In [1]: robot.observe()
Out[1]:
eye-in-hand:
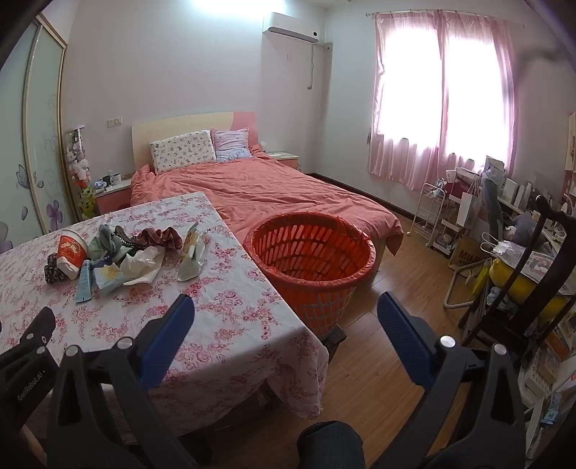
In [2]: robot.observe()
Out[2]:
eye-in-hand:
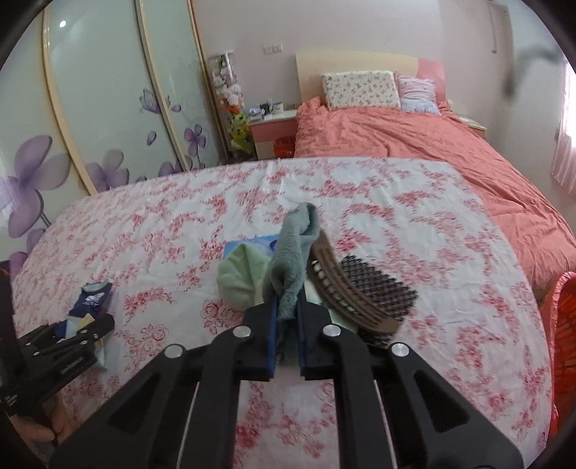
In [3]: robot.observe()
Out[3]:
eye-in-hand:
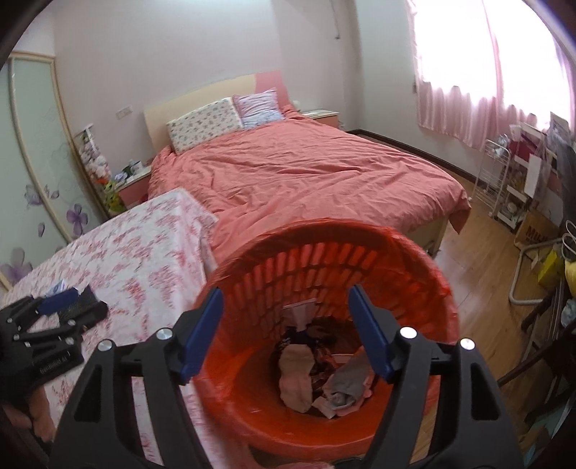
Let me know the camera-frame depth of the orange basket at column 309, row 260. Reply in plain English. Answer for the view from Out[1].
The orange basket at column 309, row 260 lies at roughly 2.1 feet from the camera.
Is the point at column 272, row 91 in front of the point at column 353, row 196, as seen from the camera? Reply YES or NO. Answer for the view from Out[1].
NO
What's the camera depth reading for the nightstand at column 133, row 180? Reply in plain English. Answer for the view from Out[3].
The nightstand at column 133, row 180 has a depth from the camera of 5.3 feet.
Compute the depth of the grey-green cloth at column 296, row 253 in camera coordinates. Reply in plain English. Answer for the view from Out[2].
By my estimate, the grey-green cloth at column 296, row 253 is 0.4 feet from the camera.
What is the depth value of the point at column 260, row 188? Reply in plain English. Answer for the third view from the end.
The distance between the camera and the point at column 260, row 188 comes out to 5.1 feet.
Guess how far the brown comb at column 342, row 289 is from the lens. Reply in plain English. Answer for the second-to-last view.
The brown comb at column 342, row 289 lies at roughly 0.5 feet from the camera.
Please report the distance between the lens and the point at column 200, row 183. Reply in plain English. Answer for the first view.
The picture puts the point at column 200, row 183 at a depth of 5.2 feet.
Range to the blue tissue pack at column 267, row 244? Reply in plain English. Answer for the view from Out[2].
The distance from the camera to the blue tissue pack at column 267, row 244 is 0.7 feet.
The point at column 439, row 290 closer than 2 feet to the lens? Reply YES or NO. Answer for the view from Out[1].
NO
